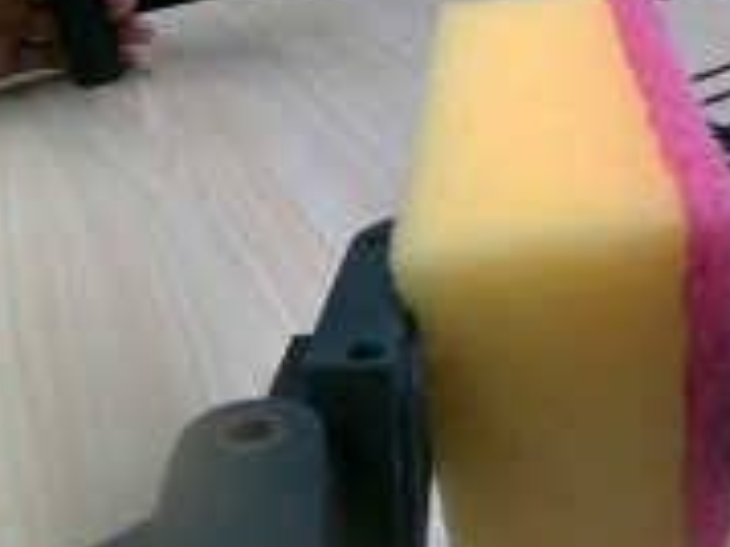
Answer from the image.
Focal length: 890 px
Find the sponge. Give the pixel, then the depth in millimetres.
577,357, 77 millimeters
Give me the range from the camera to the surface at 10,446.
Around 238 millimeters
